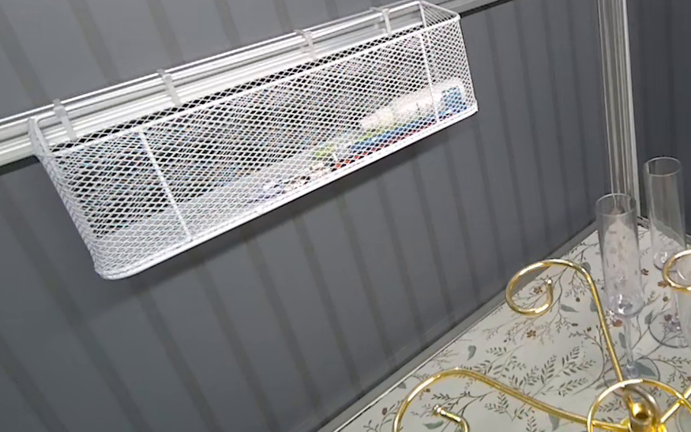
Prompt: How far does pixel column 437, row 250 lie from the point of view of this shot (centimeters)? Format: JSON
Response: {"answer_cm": 80.7}

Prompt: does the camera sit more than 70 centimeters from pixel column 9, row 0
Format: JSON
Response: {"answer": false}

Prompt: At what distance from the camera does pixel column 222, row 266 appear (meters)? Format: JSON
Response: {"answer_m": 0.678}

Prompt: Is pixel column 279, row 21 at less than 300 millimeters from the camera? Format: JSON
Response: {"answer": false}

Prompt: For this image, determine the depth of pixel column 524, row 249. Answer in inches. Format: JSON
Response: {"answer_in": 35.2}

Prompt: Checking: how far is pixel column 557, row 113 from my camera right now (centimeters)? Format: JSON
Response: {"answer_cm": 83.3}

